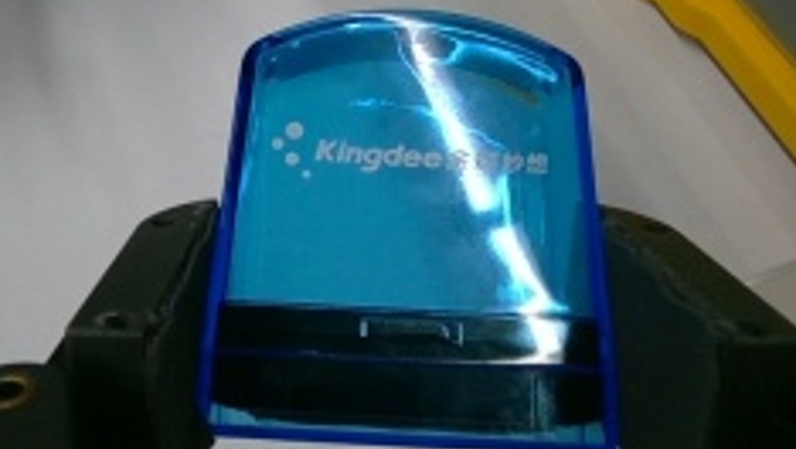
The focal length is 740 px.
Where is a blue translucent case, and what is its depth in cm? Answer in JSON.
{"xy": [409, 328], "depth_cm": 8.1}
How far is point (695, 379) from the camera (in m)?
0.069
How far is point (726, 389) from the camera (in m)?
0.066
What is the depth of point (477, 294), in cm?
8.2
